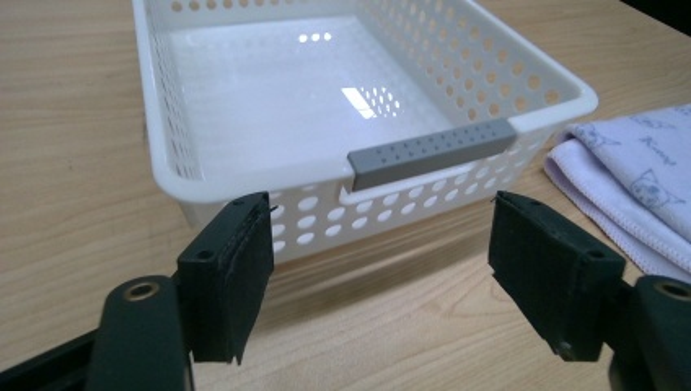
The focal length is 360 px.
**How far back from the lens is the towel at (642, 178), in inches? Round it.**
Its depth is about 9 inches.

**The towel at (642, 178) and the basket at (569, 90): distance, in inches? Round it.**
I'd say 4 inches.

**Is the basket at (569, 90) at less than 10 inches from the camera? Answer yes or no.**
Yes

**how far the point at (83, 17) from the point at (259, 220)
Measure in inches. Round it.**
That's roughly 15 inches.

